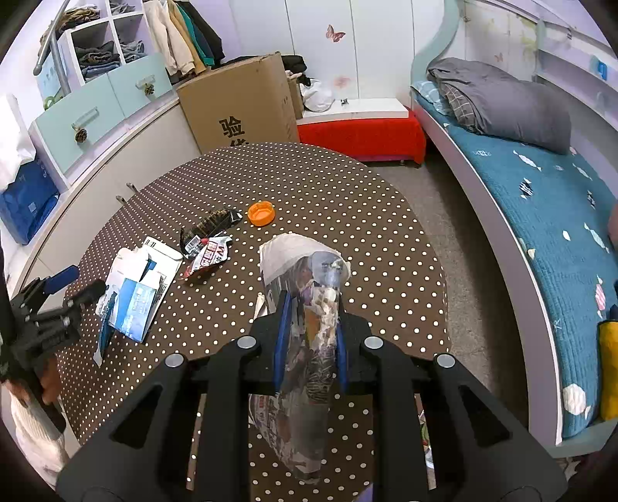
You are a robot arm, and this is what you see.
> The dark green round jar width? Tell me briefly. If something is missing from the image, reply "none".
none
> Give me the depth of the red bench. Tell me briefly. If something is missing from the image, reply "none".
Maybe 50.3 in.
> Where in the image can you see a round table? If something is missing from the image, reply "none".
column 332, row 182
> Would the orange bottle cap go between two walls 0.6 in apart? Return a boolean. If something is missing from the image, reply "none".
false
